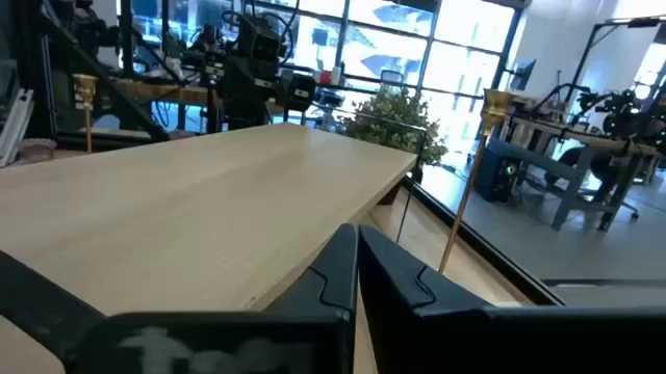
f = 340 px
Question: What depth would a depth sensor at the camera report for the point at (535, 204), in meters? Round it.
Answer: 3.3

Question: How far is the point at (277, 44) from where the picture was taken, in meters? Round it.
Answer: 0.6

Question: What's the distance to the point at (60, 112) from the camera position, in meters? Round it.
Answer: 0.6

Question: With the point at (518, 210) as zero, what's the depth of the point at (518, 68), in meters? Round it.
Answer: 0.8

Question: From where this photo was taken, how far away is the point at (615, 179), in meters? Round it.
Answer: 3.1

